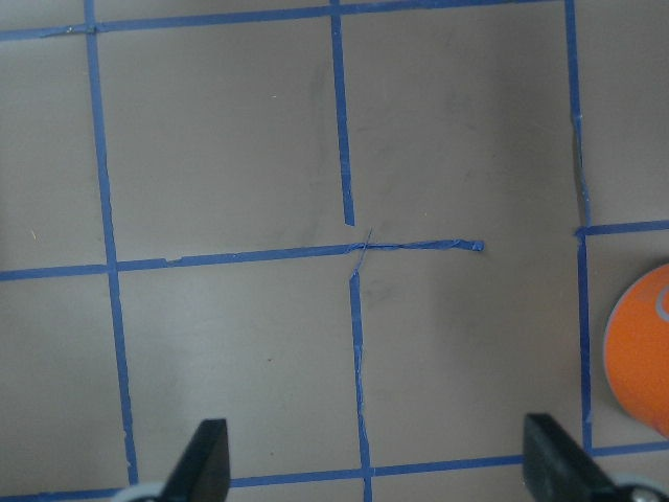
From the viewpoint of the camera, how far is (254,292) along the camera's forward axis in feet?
1.628

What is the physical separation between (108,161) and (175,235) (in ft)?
0.324

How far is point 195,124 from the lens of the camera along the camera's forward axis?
1.588 feet

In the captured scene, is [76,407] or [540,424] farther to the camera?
[76,407]

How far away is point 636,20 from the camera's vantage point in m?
0.484

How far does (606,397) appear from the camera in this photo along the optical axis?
511 millimetres

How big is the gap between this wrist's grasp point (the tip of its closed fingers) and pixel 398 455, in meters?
0.387

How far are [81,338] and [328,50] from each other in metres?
0.384

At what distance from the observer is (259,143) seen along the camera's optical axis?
19.15 inches

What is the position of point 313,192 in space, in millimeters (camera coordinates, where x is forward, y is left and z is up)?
(491, 23, 61)

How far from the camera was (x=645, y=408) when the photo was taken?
44.0 cm

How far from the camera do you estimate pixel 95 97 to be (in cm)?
48.1

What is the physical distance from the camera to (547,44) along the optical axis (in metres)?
0.485

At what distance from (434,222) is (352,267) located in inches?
3.74

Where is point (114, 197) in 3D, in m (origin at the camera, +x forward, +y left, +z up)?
(0.487, 0.222, 0.056)

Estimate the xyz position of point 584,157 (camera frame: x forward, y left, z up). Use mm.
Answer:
(493, -253, 97)

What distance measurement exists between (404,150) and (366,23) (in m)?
0.130

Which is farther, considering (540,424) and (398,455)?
(398,455)

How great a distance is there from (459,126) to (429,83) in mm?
52

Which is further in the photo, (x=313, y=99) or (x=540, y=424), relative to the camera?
(x=313, y=99)

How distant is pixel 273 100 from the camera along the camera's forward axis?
19.05 inches

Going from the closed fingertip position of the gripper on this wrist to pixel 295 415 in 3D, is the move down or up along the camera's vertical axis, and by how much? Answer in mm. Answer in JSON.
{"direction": "down", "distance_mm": 112}

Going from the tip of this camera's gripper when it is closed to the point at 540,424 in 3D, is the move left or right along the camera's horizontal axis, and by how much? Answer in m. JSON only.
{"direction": "right", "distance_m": 0.045}

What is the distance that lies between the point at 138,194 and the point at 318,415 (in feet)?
0.957

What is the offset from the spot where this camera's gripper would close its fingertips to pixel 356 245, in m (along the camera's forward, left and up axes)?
(0.335, -0.009, 0.066)
